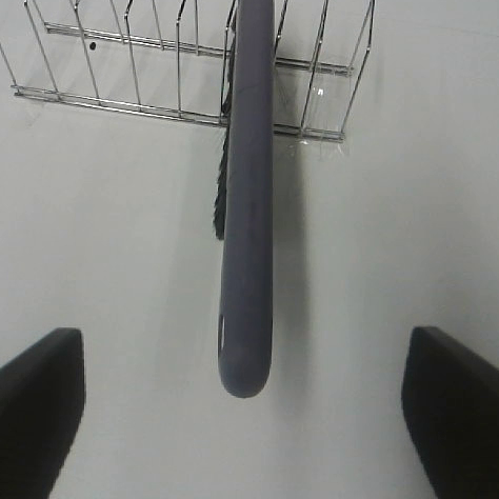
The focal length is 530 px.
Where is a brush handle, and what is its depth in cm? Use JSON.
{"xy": [245, 320], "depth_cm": 25.5}
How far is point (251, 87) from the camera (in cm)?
34.5
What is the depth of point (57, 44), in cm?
50.0
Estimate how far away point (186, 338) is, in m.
0.388
